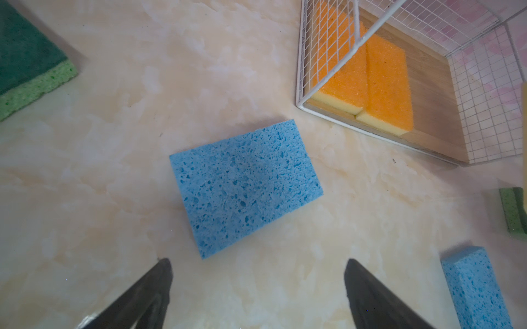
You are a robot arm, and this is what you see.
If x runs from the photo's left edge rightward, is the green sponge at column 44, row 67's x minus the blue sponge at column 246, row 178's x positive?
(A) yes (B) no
(B) no
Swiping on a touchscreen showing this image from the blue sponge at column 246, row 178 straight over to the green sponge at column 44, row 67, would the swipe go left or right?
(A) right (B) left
(B) left
